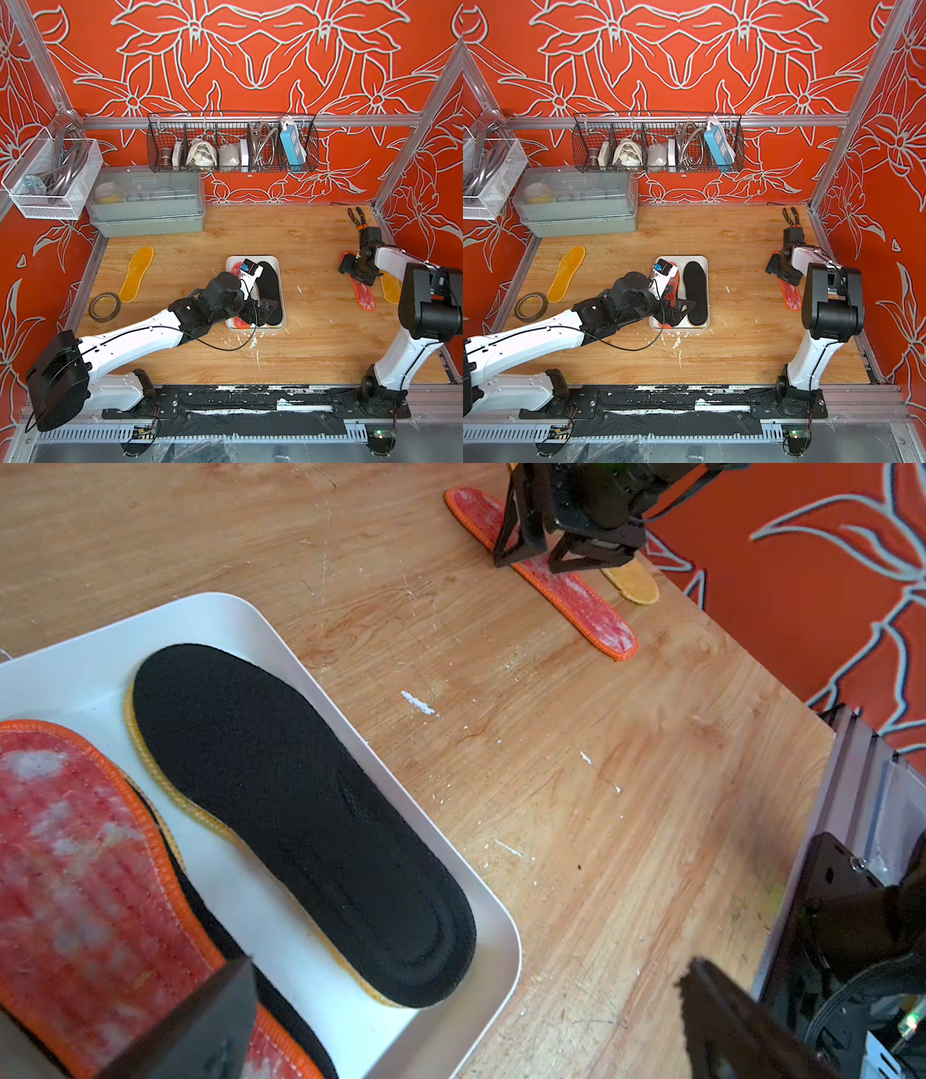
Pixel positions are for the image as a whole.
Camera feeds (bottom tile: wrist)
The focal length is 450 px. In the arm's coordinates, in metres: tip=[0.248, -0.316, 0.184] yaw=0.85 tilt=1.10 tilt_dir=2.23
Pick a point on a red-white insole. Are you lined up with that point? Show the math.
Red-white insole: at (66, 880)
Where the gripper would land if it went straight down: (350, 1021)
Offset right in the image ≈ -0.127 m
Offset up in the image ≈ 0.045 m
Image right, in the arm's axes = (cos(yaw), sin(yaw)) = (cos(0.85), sin(0.85)) = (0.660, 0.751)
Image up, in the arm's axes = (-sin(yaw), cos(yaw)) = (-0.751, 0.660)
Move = offset right × image right + offset up × image up = -0.127 × (0.660, 0.751) + 0.045 × (-0.751, 0.660) = (-0.118, -0.066) m
Target = tip + move = (0.248, -0.316) + (-0.118, -0.066) = (0.130, -0.382) m
Distance to move = √((-0.118)² + (-0.066)²) = 0.135 m
Lined up (within 0.02 m)? 0.135 ≥ 0.02, so no
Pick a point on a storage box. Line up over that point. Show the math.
Storage box: at (52, 662)
Where the gripper would land if it went straight down: (350, 1021)
Offset right in the image ≈ -0.168 m
Offset up in the image ≈ 0.138 m
Image right, in the arm's axes = (cos(yaw), sin(yaw)) = (cos(0.85), sin(0.85)) = (0.660, 0.751)
Image up, in the arm's axes = (-sin(yaw), cos(yaw)) = (-0.751, 0.660)
Move = offset right × image right + offset up × image up = -0.168 × (0.660, 0.751) + 0.138 × (-0.751, 0.660) = (-0.215, -0.035) m
Target = tip + move = (0.248, -0.316) + (-0.215, -0.035) = (0.033, -0.351) m
Distance to move = √((-0.215)² + (-0.035)²) = 0.218 m
Lined up before the move (within 0.02 m)? 0.218 ≥ 0.02, so no
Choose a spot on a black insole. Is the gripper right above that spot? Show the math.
Black insole: at (299, 815)
Where the gripper would land if it went straight down: (350, 1021)
Offset right in the image ≈ -0.041 m
Offset up in the image ≈ 0.086 m
Image right, in the arm's axes = (cos(yaw), sin(yaw)) = (cos(0.85), sin(0.85)) = (0.660, 0.751)
Image up, in the arm's axes = (-sin(yaw), cos(yaw)) = (-0.751, 0.660)
Move = offset right × image right + offset up × image up = -0.041 × (0.660, 0.751) + 0.086 × (-0.751, 0.660) = (-0.092, 0.026) m
Target = tip + move = (0.248, -0.316) + (-0.092, 0.026) = (0.156, -0.290) m
Distance to move = √((-0.092)² + 0.026²) = 0.096 m
Lined up (within 0.02 m)? 0.096 ≥ 0.02, so no
